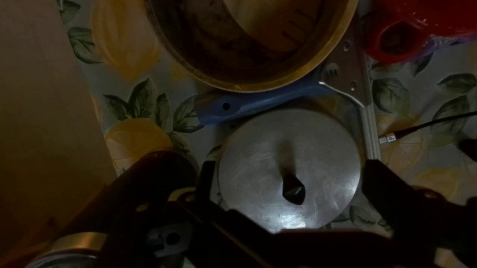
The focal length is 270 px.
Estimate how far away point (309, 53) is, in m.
0.23
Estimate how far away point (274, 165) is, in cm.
28.0
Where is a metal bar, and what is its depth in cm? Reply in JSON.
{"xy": [371, 130], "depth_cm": 28.5}
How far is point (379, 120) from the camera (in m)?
0.29
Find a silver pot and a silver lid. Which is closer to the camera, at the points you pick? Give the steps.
Silver pot: pixel (238, 87), depth ≈ 22.7 cm
Silver lid: pixel (257, 160), depth ≈ 27.9 cm
Depths: 22.7 < 27.9
Closer to the camera: silver pot
